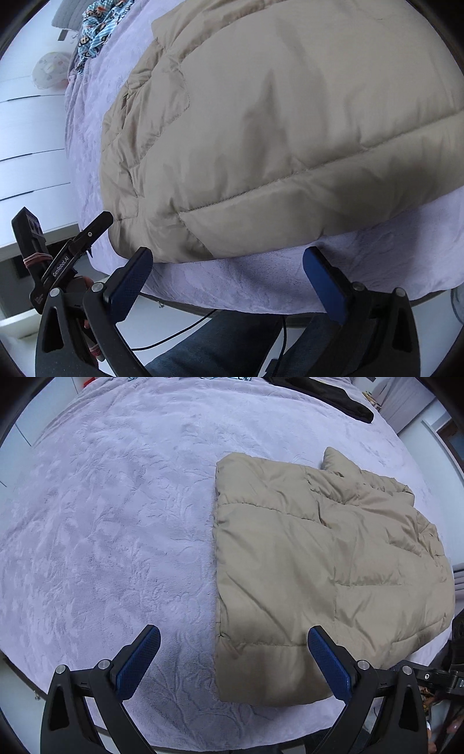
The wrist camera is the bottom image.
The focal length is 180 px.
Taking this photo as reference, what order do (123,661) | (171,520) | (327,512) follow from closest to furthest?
1. (123,661)
2. (327,512)
3. (171,520)

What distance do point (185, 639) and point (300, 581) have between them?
0.396ft

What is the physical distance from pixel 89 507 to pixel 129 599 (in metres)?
0.16

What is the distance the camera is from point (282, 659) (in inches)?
4.63

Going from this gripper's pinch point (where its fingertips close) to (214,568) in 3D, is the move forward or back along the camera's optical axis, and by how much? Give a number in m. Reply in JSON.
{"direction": "forward", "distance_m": 0.062}

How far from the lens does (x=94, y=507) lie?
0.19 meters

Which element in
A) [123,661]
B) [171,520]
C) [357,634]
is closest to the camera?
[123,661]

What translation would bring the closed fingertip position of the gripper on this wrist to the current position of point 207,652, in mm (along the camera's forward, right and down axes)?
(34, -25, 42)

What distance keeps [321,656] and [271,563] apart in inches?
2.98

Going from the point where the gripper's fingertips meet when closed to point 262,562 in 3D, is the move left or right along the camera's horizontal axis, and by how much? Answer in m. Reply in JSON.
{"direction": "right", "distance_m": 0.022}

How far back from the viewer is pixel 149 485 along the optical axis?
20.5 centimetres

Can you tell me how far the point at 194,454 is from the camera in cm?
22.5

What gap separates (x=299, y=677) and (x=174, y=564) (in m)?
0.16

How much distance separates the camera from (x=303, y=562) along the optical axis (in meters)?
0.14

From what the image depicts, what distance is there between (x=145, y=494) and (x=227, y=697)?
9.74 inches

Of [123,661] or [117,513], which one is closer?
[123,661]

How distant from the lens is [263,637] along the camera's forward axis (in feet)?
0.40

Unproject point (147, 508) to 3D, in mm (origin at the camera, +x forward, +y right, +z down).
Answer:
(198, -109, -84)

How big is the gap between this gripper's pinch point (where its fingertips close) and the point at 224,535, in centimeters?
6.7

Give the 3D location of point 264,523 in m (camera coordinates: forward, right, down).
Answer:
(0.141, 0.026, -0.042)

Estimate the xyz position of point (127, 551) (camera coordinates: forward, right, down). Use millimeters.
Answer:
(181, -121, -27)

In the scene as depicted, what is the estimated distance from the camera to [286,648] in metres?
0.12

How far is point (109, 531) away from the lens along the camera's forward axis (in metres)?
0.18

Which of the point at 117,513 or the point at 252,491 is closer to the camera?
the point at 252,491

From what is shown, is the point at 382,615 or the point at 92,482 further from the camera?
the point at 92,482

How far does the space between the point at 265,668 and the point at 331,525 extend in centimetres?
14.9

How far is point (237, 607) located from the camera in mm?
120
